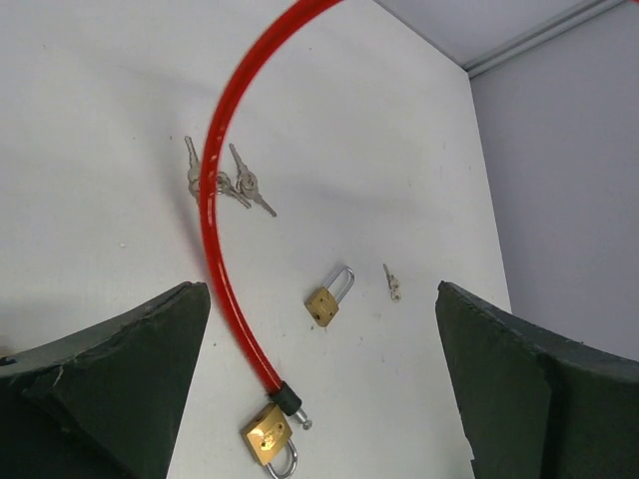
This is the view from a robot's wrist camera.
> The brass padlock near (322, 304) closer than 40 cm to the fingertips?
yep
